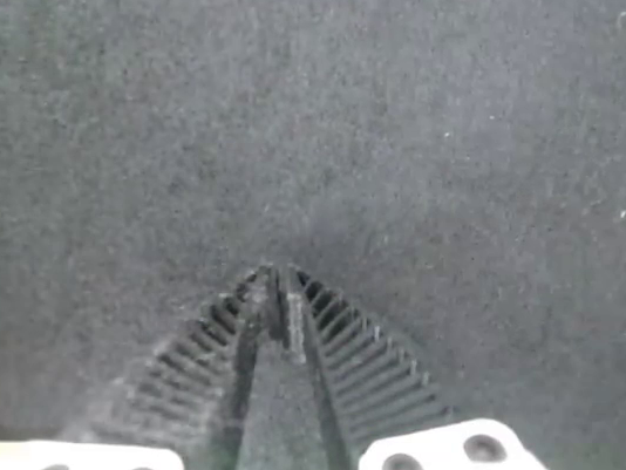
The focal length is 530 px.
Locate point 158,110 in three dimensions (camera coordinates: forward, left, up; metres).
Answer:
(0.126, 0.037, 0.030)

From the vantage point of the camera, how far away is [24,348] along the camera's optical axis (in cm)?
13.4

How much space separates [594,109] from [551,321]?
0.05m

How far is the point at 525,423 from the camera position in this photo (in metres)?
0.14

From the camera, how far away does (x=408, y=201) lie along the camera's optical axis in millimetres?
130

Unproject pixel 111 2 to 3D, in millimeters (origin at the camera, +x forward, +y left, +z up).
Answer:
(123, 47, 54)

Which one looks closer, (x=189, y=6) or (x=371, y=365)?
(x=371, y=365)

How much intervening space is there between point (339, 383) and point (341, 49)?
3.01 inches

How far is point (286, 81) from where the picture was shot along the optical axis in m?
0.13

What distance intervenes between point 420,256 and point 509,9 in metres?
0.06

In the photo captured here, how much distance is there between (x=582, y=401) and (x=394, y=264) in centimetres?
6.1

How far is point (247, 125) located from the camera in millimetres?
127

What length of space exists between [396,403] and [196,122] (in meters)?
0.08

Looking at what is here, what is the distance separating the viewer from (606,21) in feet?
0.41

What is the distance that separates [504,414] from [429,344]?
0.03 metres

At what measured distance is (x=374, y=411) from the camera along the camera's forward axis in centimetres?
8.7

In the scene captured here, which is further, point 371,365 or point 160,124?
point 160,124

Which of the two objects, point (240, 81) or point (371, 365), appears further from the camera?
point (240, 81)

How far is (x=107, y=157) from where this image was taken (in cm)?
12.8

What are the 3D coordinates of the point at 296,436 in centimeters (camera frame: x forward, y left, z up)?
(13.9, 0.4, -5.1)

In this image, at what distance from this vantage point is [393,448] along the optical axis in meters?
0.08
